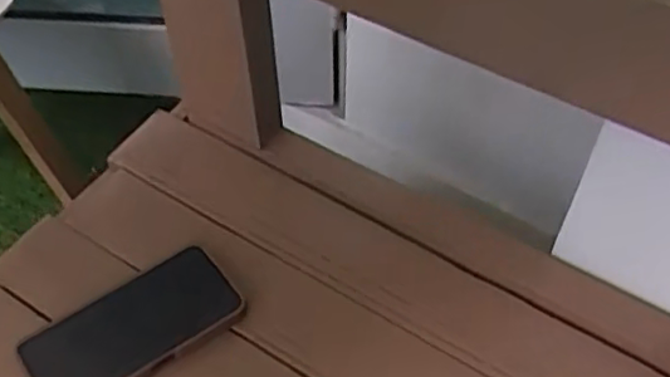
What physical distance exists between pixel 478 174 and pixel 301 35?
317 mm

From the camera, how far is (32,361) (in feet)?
1.87

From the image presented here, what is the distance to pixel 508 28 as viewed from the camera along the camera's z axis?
0.43m

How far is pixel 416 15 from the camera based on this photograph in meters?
0.46

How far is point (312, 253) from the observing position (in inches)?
24.93

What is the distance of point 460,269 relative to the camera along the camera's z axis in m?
0.62

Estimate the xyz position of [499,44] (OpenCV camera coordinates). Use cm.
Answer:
(9.2, -8.0, 44.1)

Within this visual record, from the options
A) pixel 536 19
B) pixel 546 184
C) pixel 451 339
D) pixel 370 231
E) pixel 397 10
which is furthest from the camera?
pixel 546 184

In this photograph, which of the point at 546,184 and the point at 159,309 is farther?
the point at 546,184

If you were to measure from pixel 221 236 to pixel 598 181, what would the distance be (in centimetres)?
30.3

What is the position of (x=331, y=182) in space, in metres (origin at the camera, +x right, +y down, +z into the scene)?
(-0.004, -0.004, 0.676)

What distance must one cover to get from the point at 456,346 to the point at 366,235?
0.393 feet

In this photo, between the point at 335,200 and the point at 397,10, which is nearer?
the point at 397,10

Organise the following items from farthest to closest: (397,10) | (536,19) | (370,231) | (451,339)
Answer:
1. (370,231)
2. (451,339)
3. (397,10)
4. (536,19)

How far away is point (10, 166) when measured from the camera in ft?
4.04

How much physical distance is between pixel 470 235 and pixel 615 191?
0.13m

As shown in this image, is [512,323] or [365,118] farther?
[365,118]

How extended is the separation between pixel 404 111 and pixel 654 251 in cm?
54.6

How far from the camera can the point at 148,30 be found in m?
1.02

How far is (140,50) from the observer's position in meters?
1.05

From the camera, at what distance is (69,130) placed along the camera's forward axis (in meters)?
1.19

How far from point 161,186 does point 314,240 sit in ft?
0.49

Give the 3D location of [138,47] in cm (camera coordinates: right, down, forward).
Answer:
(-26.2, -18.7, 104.3)
